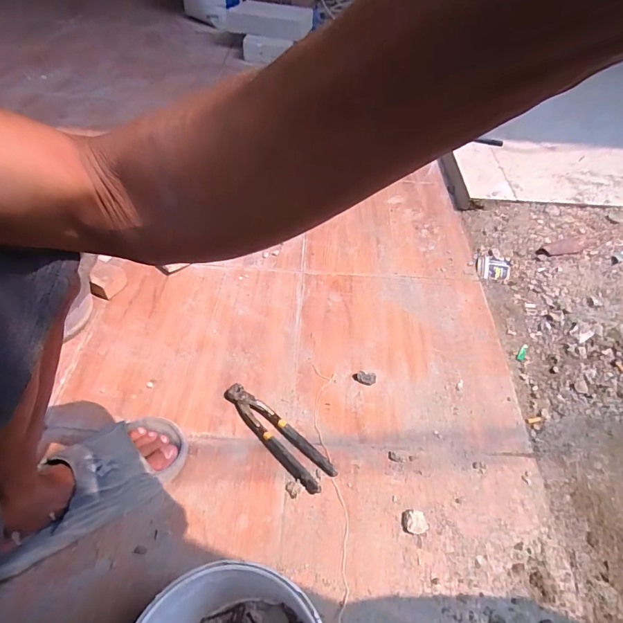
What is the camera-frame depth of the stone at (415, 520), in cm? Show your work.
Opposite edges: (401, 523), (427, 523)
Physical span across the view ≈ 3.7 cm
Span in pixels = 427 − 401 = 26 px
Focal length ≈ 410 px
Depth = focal length × physical span / span in pixels = 410 × 3.7 / 26 = 58.3 cm
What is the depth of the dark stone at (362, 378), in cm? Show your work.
Opposite edges: (351, 376), (376, 380)
Physical span across the view ≈ 4.5 cm
Span in pixels = √((376 − 351)² + (380 − 376)²) = 25 px
Depth = focal length × physical span / span in pixels = 410 × 4.5 / 25 = 73.8 cm
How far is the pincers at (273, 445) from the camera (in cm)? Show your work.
Opposite edges: (224, 392), (320, 490)
Physical span across the view ≈ 22.3 cm
Span in pixels = √((320 − 224)² + (490 − 392)²) = 137 px
Depth = focal length × physical span / span in pixels = 410 × 22.3 / 137 = 66.7 cm
